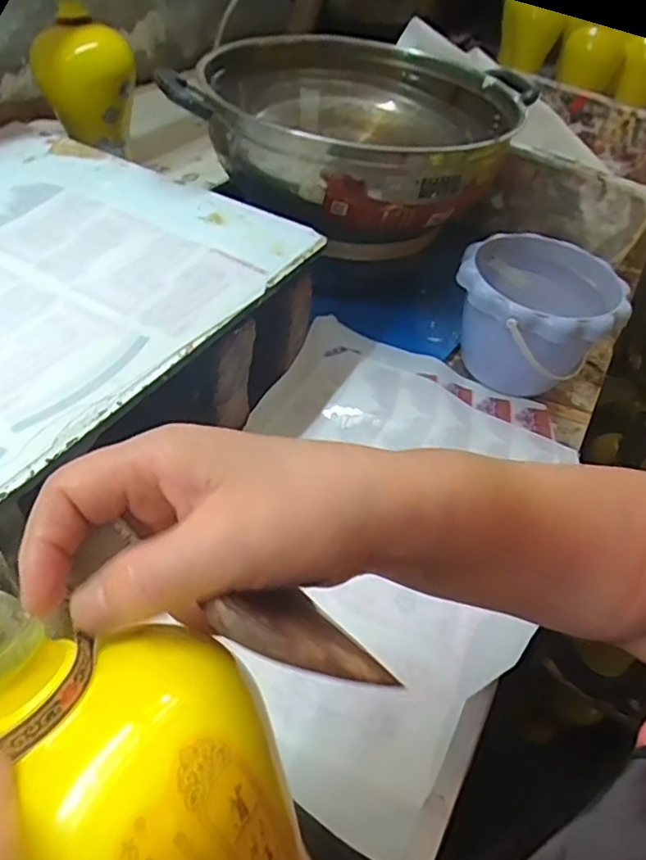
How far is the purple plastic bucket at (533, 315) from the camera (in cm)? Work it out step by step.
Edges: (461, 313), (631, 313)
Physical size ≈ 18.4 cm
Size in pixels = 631 - 461 = 170 px
Focal length ≈ 620 px
Distance = focal length * physical size / size in pixels = 620 * 18.4 / 170 = 67.1 cm
